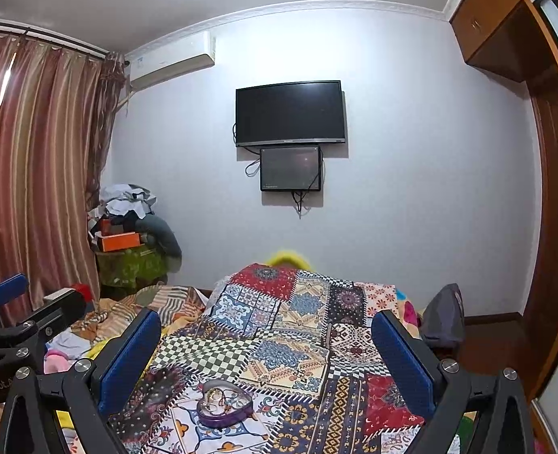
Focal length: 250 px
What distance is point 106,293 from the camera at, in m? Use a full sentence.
The camera is separated from point 106,293 by 1.62 metres.
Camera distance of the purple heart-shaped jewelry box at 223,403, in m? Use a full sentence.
Judging by eye, the purple heart-shaped jewelry box at 223,403 is 0.35 metres from the camera.
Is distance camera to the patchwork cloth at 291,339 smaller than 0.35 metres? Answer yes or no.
no
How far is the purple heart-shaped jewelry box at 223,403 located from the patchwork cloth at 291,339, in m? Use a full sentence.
Taking depth into account, the purple heart-shaped jewelry box at 223,403 and the patchwork cloth at 291,339 are 0.32 metres apart.
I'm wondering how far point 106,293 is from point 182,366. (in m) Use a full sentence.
The distance of point 182,366 from point 106,293 is about 1.68 metres.
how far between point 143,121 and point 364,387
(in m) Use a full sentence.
The Euclidean distance from point 143,121 to point 364,387 measures 2.35 metres.
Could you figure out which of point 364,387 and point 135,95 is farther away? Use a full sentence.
Of the two, point 364,387 and point 135,95, the farther is point 135,95.
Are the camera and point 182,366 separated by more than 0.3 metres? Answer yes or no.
yes
